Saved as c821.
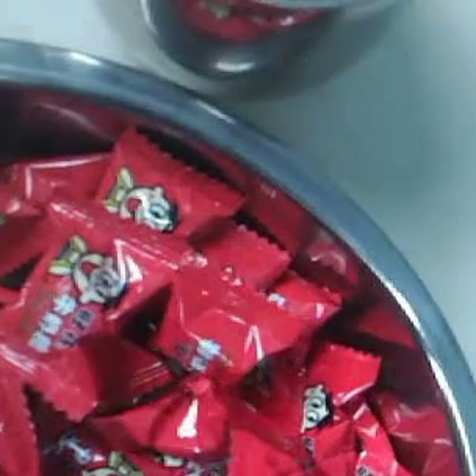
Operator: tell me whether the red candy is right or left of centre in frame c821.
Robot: left
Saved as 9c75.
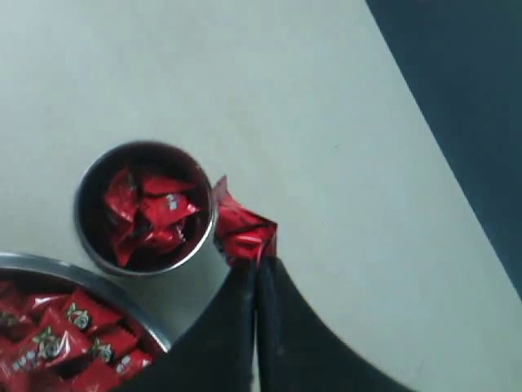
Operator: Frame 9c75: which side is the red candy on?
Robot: left
